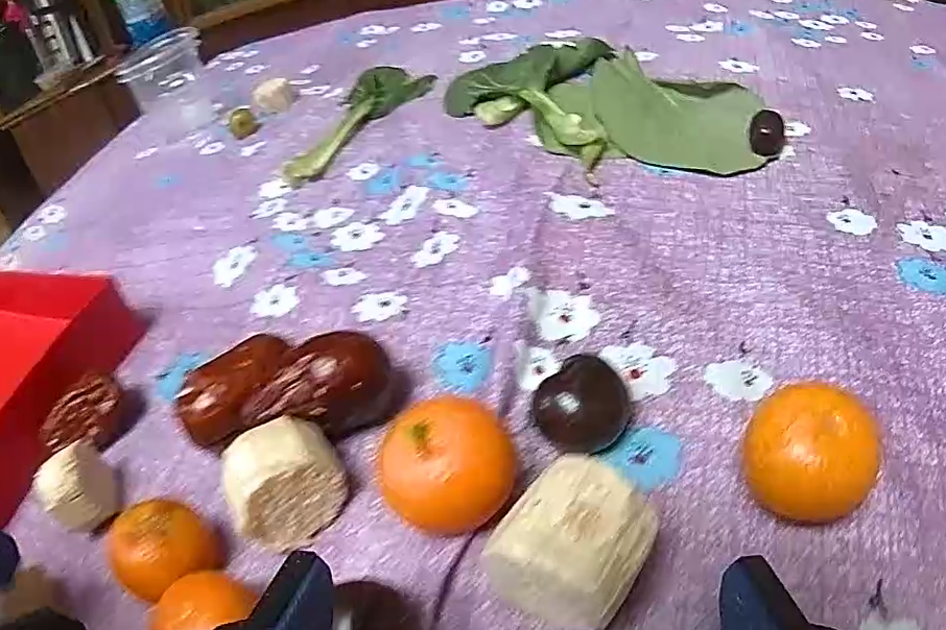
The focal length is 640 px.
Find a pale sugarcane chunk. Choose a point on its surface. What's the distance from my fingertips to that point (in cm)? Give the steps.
Where the fingertips would meet: at (529, 568), depth ≈ 12.9 cm
Pale sugarcane chunk: at (571, 544), depth ≈ 12.7 cm
Forward = object depth - fingertip depth = 12.7 - 12.9 = -0.2 cm
Right of the fingertips ≈ 0.9 cm
Down from the fingertips ≈ -0.6 cm
Total distance = √(forward² + right² + down²) = √((-0.2)² + 0.9² + (-0.6)²) = 1.1 cm
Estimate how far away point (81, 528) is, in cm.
18.1
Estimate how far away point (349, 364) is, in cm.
18.5
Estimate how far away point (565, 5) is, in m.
0.505
